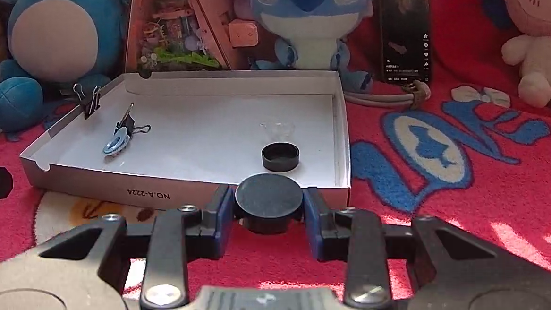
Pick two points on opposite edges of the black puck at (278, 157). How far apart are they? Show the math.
Real span: about 3.3 cm
Endpoints: (262, 157), (299, 157)
Span in the image = 299 - 262 = 37 px
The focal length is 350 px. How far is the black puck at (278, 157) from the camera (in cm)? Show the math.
Depth = focal length * real span / span in the image = 350 * 3.3 / 37 = 31.2 cm
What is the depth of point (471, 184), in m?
0.264
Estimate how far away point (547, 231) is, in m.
0.198
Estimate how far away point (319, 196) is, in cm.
12.4
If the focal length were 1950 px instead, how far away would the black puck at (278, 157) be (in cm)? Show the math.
Depth = focal length * real span / span in the image = 1950 * 3.3 / 37 = 173.9 cm
